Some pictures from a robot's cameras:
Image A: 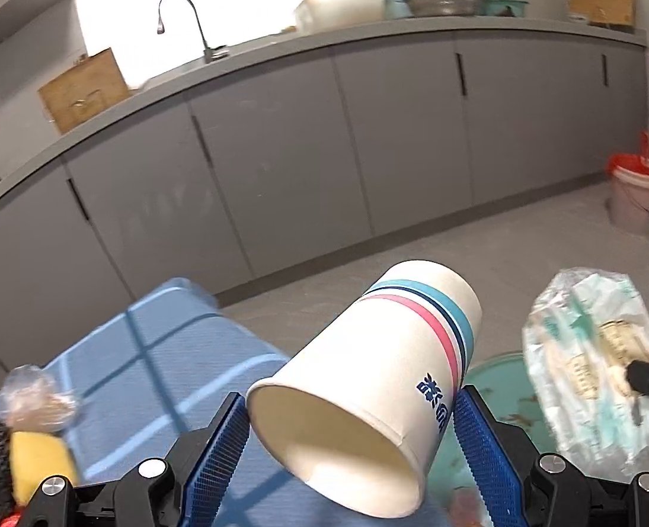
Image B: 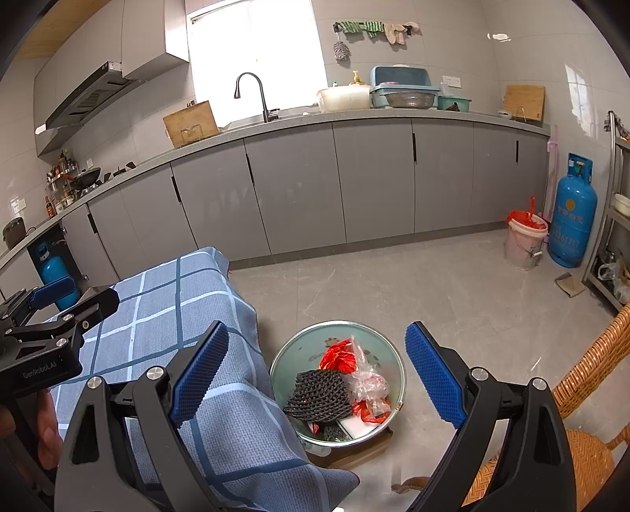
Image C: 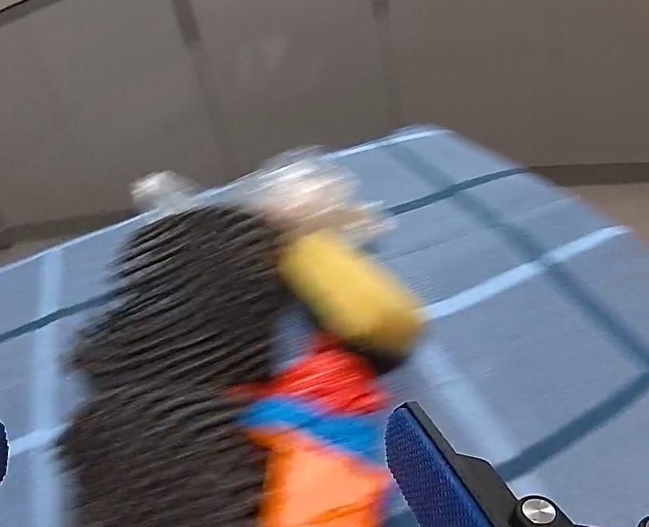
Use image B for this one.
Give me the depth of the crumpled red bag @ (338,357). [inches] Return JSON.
{"value_in": 17.1}
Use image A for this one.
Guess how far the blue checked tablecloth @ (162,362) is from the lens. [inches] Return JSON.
{"value_in": 12.2}
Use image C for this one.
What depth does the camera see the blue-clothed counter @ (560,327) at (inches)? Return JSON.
{"value_in": 10.3}
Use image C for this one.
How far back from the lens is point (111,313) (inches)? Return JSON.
{"value_in": 10.0}
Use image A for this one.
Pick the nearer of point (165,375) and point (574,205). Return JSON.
{"value": "point (165,375)"}
